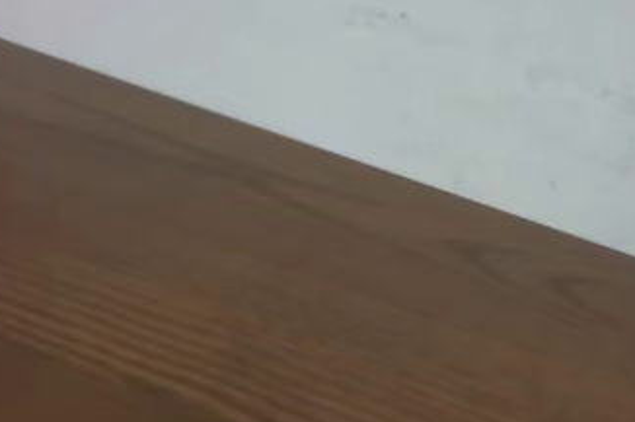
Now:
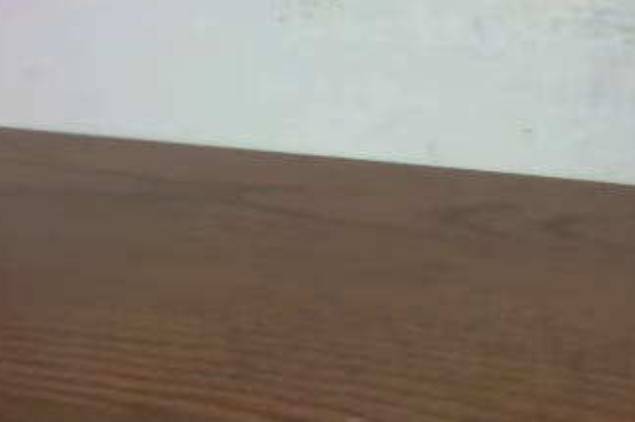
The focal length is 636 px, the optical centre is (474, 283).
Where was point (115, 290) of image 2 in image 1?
[131, 254]
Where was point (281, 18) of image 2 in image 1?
[346, 22]
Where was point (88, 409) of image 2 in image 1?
[88, 373]
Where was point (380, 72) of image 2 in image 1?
[427, 96]
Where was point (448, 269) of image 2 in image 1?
[452, 305]
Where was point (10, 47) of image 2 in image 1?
out of view
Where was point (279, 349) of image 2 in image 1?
[280, 351]
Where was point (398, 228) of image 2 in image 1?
[411, 251]
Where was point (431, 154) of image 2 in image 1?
[456, 183]
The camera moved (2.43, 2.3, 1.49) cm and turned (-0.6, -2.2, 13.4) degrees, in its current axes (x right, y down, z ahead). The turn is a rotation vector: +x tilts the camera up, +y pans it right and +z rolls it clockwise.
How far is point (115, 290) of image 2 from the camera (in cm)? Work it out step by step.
Same point in image 1: (131, 254)
Lens distortion: small
With the camera's turn undone = (131, 254) rotated by (0.6, 2.2, -13.4) degrees = (164, 324)
Shift in x = 164 - 115 = 49 px
Pixels from centre = 164 - 474 = -310 px
Depth = (focal length × move right - pixels from centre × move ahead) / shift = (636 × 2.43 - (-310) × 1.49) / 49 = (1545.48 - (-461.9)) / 49 = 2007.38 / 49 = 41.0 cm
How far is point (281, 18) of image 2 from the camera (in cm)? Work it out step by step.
Same point in image 1: (346, 22)
Lens distortion: small
With the camera's turn undone = (346, 22) rotated by (0.6, 2.2, -13.4) degrees = (313, 50)
Shift in x = 313 - 281 = 32 px
Pixels from centre = 313 - 474 = -161 px
Depth = (focal length × move right - pixels from centre × move ahead) / shift = (636 × 2.43 - (-161) × 1.49) / 32 = (1545.48 - (-239.89)) / 32 = 1785.37 / 32 = 55.8 cm
